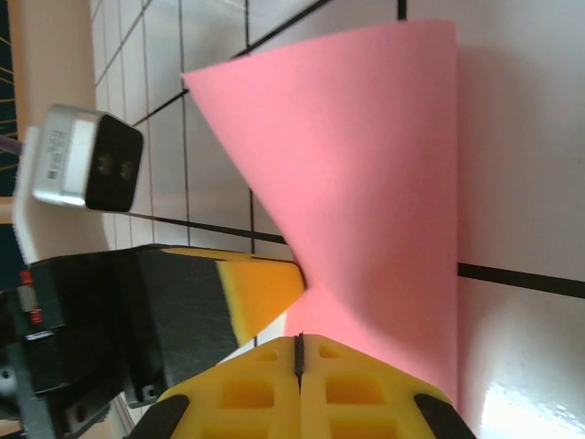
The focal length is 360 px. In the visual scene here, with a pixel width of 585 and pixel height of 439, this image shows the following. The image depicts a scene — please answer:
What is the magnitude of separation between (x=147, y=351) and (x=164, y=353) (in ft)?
0.034

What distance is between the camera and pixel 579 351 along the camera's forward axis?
0.084m

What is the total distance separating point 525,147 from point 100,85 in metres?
0.616

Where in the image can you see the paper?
(366, 165)

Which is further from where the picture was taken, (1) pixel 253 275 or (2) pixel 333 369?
(1) pixel 253 275

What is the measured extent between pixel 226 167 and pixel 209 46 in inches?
3.20

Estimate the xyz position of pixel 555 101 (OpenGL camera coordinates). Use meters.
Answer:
(0.062, 0.029, -0.084)

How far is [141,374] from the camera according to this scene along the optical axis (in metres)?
0.149

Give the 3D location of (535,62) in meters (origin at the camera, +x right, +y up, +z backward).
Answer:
(0.059, 0.039, -0.087)

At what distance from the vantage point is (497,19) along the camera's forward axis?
0.305 ft

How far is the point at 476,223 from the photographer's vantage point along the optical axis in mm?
101

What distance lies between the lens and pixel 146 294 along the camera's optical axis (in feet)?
0.472

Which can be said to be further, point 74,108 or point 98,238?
point 98,238

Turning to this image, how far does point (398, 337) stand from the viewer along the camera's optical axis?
0.400 feet

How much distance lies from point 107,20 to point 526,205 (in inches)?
22.32

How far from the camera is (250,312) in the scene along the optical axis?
0.468 feet

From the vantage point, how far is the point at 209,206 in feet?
0.813

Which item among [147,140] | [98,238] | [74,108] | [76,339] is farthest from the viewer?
[147,140]
